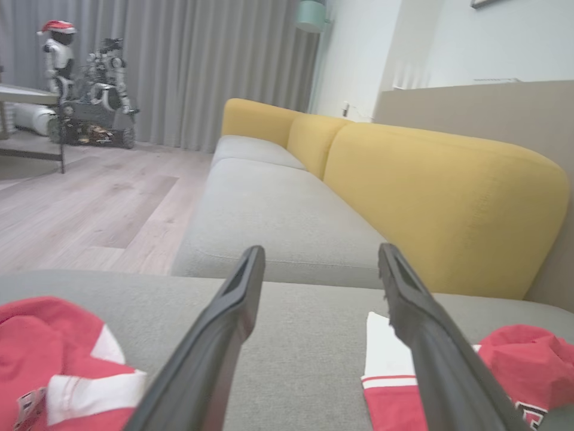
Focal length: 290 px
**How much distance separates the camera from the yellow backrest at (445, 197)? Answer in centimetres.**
70.2 cm

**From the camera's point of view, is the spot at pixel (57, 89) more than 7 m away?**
nope

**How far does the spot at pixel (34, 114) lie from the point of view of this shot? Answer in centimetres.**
278.4 cm

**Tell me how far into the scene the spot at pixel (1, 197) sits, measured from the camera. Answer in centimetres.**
146.1 cm

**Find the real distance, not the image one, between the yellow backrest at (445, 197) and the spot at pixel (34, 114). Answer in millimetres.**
3468 mm

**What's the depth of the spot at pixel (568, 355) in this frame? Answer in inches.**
12.3 in

